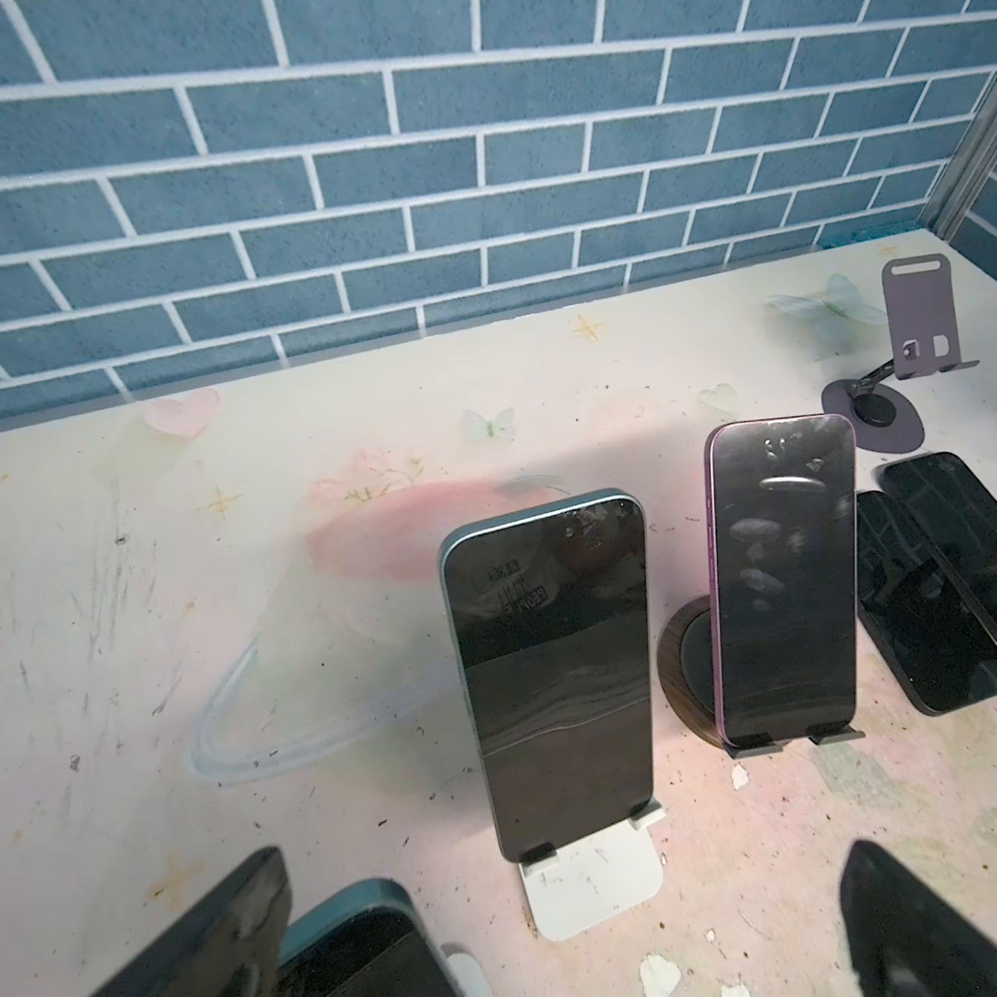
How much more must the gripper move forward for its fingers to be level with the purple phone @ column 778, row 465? Approx. 175 mm.
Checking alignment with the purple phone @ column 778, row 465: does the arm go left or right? Looks like right.
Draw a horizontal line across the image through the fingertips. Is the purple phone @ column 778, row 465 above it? Yes.
